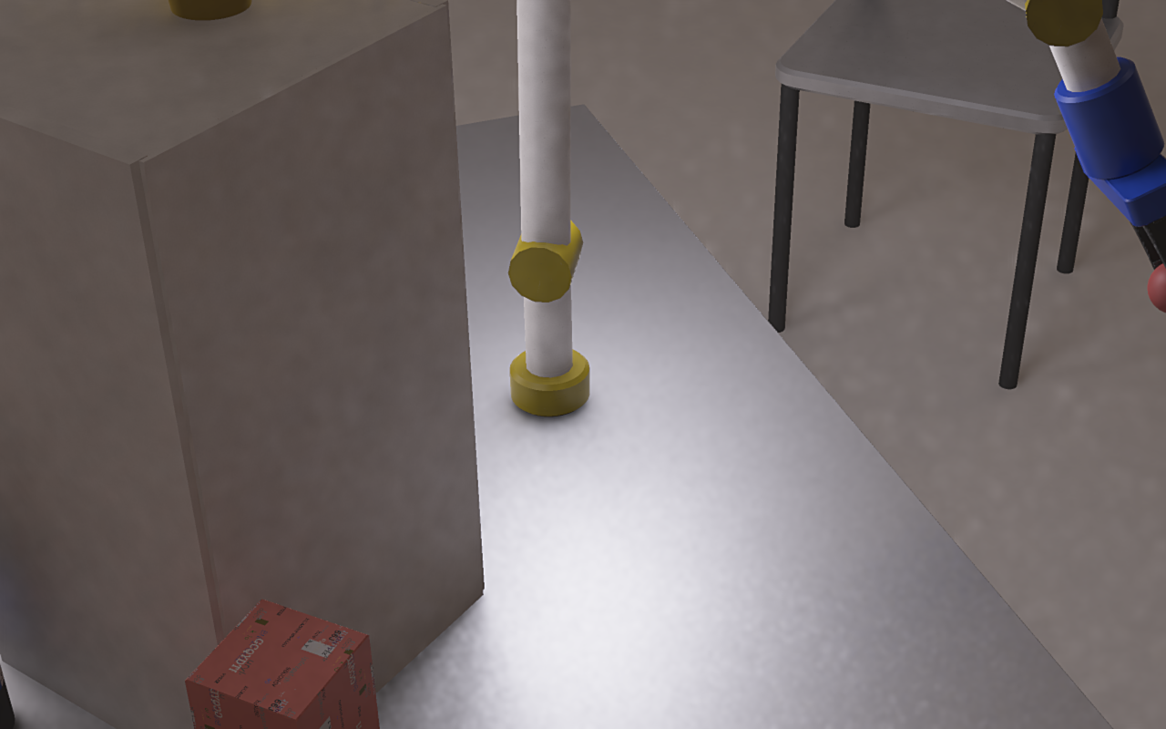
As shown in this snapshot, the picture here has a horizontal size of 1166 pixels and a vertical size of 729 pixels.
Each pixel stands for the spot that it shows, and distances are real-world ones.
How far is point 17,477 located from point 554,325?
0.512m

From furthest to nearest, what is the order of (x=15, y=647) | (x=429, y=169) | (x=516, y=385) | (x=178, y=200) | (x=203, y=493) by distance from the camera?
(x=516, y=385) → (x=15, y=647) → (x=429, y=169) → (x=203, y=493) → (x=178, y=200)

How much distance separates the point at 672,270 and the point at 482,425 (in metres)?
0.319

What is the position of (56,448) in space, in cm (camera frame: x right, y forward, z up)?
(-32.9, 106.4, -5.3)

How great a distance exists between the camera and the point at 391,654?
1.234 m

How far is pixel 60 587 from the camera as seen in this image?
115.2 centimetres

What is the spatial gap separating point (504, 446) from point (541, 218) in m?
0.207

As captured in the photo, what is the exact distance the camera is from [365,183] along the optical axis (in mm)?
1038

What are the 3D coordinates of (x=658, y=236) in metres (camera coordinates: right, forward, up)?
(0.079, 1.781, 0.134)

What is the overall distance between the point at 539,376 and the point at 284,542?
46.0 cm

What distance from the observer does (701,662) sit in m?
1.254

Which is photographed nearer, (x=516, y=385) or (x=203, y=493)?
(x=203, y=493)

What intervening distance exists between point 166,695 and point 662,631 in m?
0.370

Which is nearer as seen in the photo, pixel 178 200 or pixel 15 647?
pixel 178 200

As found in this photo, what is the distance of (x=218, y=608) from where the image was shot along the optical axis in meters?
1.053

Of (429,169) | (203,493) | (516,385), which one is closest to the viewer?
(203,493)

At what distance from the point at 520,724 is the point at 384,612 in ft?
0.410

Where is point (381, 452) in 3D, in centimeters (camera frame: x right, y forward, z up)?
(-13.6, 114.2, -5.9)

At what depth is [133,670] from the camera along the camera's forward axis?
3.767 feet

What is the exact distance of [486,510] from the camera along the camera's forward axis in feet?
4.612

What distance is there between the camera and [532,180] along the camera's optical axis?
4.587ft

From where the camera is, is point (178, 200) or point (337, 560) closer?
point (178, 200)

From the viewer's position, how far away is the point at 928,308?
2.805 m
